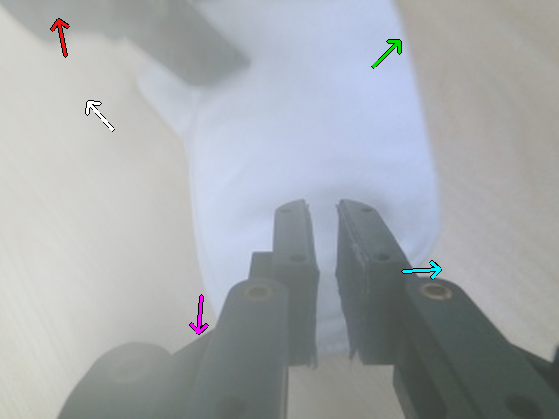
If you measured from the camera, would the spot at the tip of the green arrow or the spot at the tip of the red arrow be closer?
The spot at the tip of the red arrow.
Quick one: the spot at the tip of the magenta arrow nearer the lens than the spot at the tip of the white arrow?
Yep.
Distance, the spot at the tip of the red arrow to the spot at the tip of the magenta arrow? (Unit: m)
0.111 m.
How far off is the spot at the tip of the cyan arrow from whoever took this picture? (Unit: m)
0.138 m.
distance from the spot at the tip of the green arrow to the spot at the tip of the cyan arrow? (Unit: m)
0.093 m.
